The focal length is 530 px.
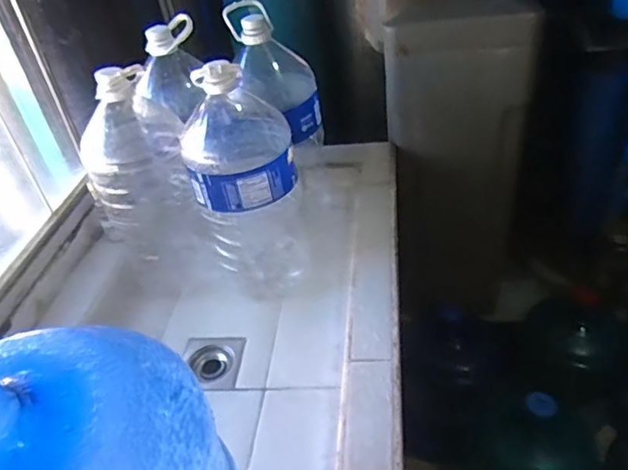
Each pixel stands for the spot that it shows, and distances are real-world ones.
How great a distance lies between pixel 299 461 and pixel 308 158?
61.5 centimetres

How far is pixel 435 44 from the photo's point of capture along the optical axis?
1.013 m

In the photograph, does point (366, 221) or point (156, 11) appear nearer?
point (366, 221)

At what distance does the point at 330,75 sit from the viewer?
1.500 meters

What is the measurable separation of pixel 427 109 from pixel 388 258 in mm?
404

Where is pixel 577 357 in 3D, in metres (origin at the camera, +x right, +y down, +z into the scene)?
(0.667, 0.309, 1.325)

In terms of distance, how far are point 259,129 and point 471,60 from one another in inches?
17.50

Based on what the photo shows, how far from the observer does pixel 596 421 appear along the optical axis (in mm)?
1396

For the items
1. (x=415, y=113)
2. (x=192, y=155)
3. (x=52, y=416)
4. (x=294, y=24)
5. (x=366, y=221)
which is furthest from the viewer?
(x=294, y=24)

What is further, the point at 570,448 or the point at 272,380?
the point at 570,448

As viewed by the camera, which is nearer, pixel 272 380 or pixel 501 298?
pixel 272 380

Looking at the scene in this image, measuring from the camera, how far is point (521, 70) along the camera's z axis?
1057 millimetres

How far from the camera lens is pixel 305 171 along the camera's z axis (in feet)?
3.694

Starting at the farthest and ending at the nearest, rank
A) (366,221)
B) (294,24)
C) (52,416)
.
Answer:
(294,24) → (366,221) → (52,416)

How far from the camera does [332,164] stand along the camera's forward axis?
46.59 inches

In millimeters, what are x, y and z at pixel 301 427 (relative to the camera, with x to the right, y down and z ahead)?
(-17, 266, 739)

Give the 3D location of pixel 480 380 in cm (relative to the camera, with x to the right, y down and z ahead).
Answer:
(39.1, 34.3, 124.1)

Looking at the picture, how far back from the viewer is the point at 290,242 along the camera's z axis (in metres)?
1.034

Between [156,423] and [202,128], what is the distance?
1.743 ft

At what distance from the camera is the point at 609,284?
4.639ft

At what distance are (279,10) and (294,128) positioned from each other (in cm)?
60.6

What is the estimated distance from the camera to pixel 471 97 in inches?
43.13

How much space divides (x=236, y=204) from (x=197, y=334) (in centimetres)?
24.8
